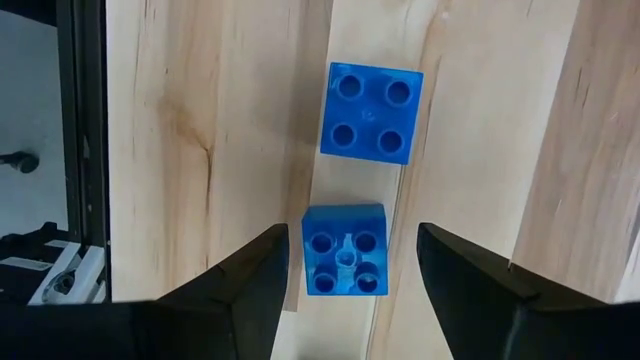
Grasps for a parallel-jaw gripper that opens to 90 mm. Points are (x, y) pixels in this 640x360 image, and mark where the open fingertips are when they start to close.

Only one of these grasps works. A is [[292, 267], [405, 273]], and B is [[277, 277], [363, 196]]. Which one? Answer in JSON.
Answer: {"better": "A", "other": "slips"}

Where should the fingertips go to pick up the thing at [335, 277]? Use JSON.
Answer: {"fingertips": [[282, 243], [414, 244]]}

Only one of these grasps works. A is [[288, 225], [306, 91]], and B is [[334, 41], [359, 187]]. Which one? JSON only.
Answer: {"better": "B", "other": "slips"}

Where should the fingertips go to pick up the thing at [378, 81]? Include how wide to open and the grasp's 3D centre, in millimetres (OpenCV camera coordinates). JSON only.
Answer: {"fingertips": [[300, 107], [441, 123]], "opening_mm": 54, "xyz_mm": [16, -25, 123]}

